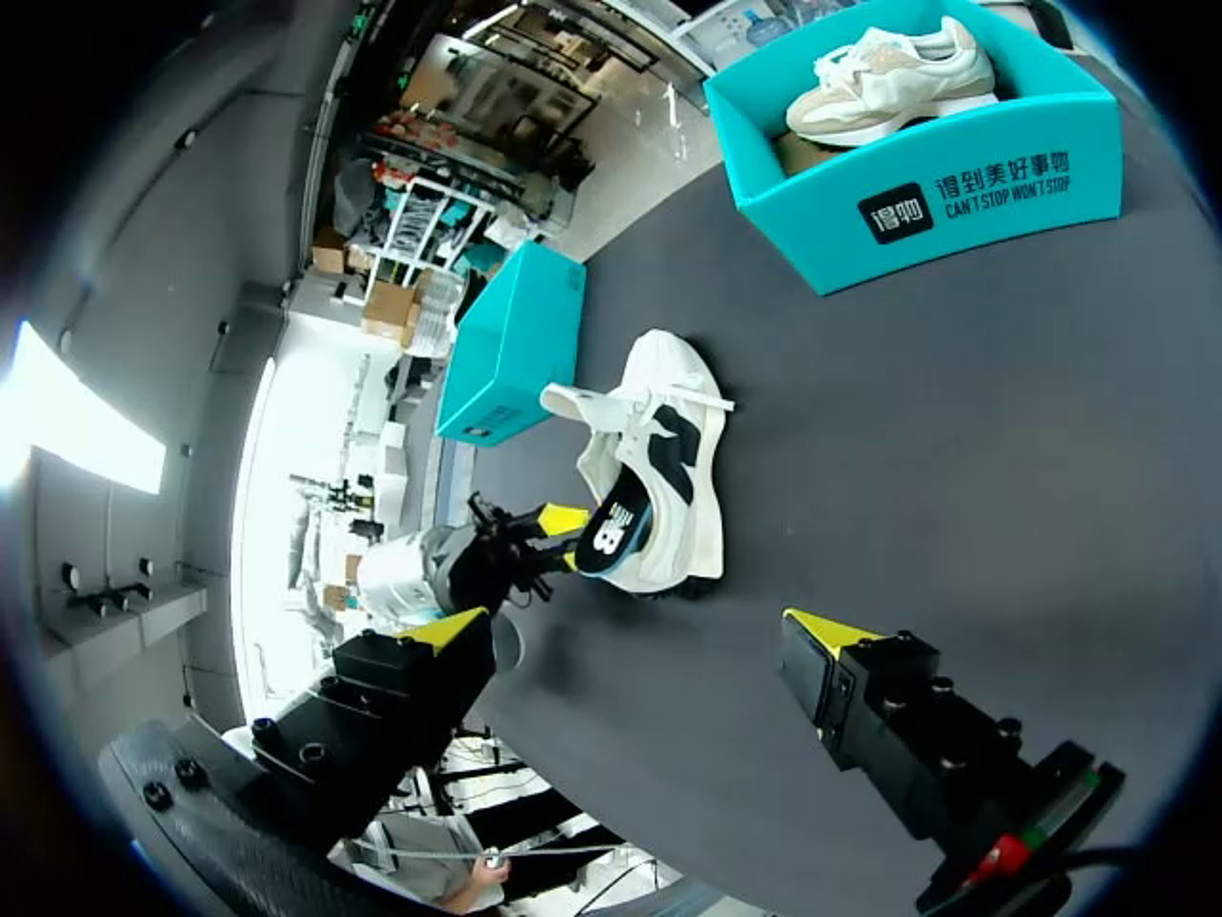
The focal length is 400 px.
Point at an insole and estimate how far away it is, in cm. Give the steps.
Position in the image: (617, 530)
Endpoints: (589, 575), (642, 487)
Apparent size = √((642 − 589)² + (575 − 487)²) = 103 px
Actual size ≈ 9.1 cm
Depth = focal length × actual size / apparent size = 400 × 9.1 / 103 = 35.3 cm
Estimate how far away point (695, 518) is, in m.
0.370
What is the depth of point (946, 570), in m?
0.222
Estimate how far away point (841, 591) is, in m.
0.284
